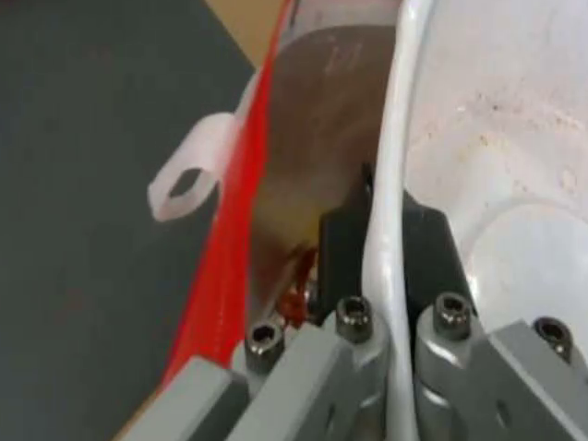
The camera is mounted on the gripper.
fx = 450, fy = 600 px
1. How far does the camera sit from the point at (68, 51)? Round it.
About 45 cm from the camera.
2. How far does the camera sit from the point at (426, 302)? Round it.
About 10 cm from the camera.
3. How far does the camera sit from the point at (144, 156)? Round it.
About 45 cm from the camera.
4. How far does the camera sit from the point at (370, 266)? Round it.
About 11 cm from the camera.
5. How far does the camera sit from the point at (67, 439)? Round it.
About 35 cm from the camera.
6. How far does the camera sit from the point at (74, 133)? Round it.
About 43 cm from the camera.
